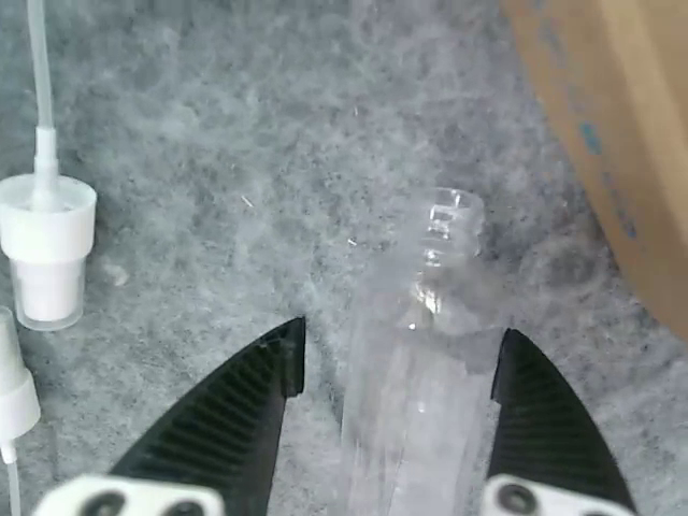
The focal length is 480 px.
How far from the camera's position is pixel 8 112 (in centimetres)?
13.1

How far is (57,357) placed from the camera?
0.162 meters

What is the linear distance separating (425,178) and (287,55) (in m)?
0.049

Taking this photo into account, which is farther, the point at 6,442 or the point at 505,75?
the point at 6,442

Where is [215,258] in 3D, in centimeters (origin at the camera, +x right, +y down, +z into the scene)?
(-4.2, 0.0, 14.6)

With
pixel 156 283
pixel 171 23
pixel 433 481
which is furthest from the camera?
pixel 433 481

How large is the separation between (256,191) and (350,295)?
0.043 meters

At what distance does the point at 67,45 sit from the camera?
0.410 feet

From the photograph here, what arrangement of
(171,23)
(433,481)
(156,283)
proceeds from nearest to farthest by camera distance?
(171,23), (156,283), (433,481)

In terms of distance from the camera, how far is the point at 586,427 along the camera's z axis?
0.304 feet

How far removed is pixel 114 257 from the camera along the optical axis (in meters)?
0.146

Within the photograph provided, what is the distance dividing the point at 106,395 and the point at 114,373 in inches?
0.41

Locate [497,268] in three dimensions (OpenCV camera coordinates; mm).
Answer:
(44, 3, 150)

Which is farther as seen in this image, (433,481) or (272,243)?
(433,481)

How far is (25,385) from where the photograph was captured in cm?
15.7

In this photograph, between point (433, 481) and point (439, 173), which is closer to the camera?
point (439, 173)

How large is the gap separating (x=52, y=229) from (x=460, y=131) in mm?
110

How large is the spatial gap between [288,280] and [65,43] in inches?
3.39

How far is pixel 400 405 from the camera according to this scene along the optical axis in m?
0.168

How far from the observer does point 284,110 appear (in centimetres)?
12.9

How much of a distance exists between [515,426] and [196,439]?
60 mm

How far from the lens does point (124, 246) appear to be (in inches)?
5.68

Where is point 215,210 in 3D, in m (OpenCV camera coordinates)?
(-0.040, -0.014, 0.140)
